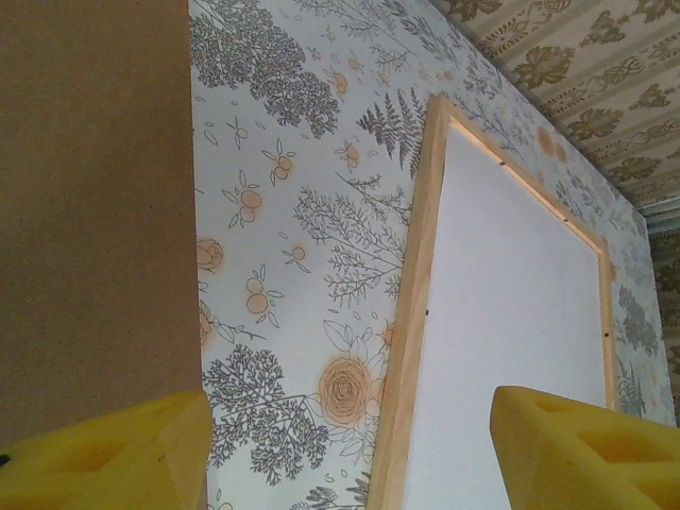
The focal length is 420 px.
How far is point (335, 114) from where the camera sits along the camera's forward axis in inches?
11.86

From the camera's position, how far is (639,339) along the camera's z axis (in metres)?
0.571

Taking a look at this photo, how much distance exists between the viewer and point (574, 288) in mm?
479

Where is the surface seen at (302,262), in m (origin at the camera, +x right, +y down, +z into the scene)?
(-0.025, 0.004, 0.255)

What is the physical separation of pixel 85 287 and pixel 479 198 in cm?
33.1

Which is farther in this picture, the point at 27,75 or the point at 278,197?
the point at 278,197

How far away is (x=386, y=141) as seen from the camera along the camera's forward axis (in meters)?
0.329

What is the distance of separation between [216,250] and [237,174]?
48mm

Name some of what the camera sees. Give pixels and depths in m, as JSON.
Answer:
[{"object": "brown board", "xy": [96, 211], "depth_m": 0.189}]

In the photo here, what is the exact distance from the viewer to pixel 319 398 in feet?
0.791

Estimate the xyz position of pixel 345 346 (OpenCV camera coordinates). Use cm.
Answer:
(0.1, 5.7, 26.1)

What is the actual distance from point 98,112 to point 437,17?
0.359 meters

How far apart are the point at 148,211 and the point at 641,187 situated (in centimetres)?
78.8

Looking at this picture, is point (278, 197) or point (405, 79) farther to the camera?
point (405, 79)

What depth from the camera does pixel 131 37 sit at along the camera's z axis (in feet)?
0.713

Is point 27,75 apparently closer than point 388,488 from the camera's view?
Yes

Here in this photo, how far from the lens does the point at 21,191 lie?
17.3 centimetres

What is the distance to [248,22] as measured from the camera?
10.63 inches
